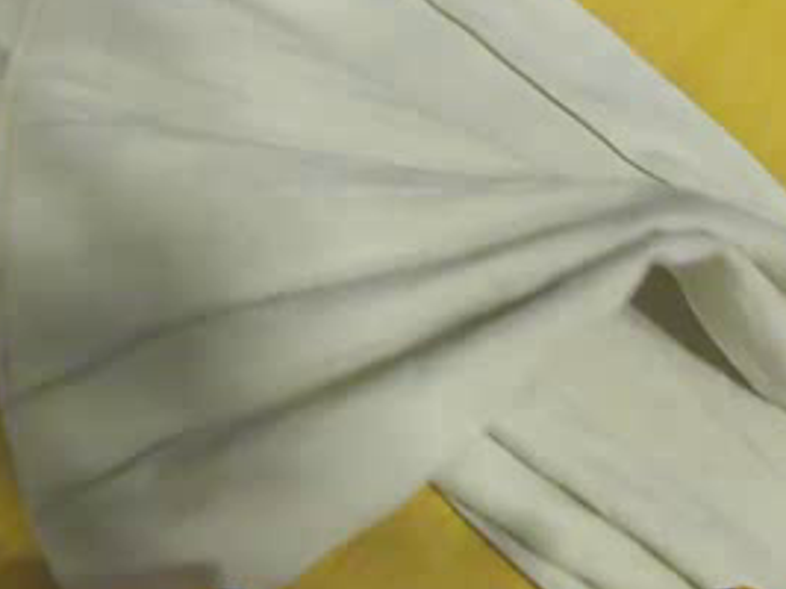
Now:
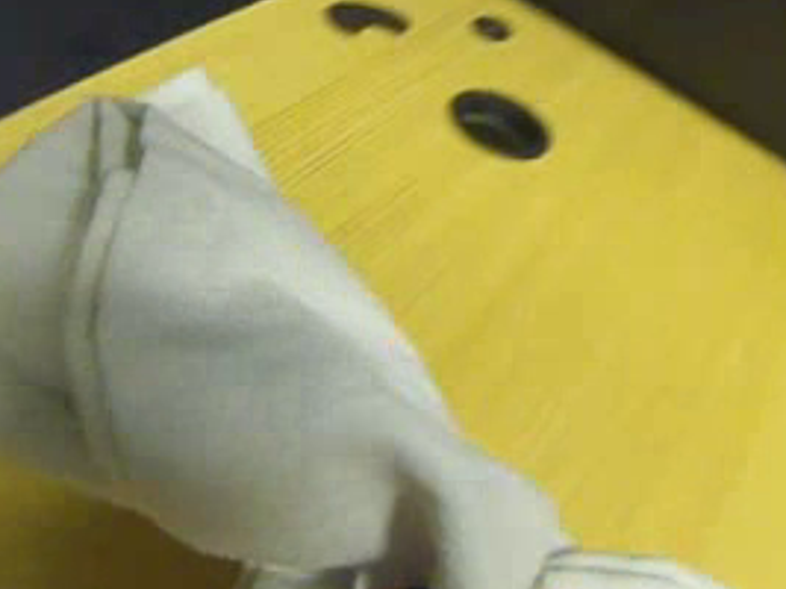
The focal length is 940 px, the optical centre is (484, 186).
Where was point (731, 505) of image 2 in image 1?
out of view
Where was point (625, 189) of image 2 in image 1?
out of view
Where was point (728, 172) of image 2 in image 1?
out of view
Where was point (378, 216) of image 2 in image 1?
out of view
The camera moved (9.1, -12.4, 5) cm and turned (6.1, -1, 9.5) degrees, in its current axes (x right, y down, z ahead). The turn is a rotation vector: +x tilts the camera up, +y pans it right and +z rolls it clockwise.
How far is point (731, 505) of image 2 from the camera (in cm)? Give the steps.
Same point in image 1: out of view, so can't triangulate
Depth by eye ≈ 35.7 cm
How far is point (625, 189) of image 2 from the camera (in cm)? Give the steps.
Same point in image 1: out of view, so can't triangulate
Depth by eye ≈ 50.6 cm
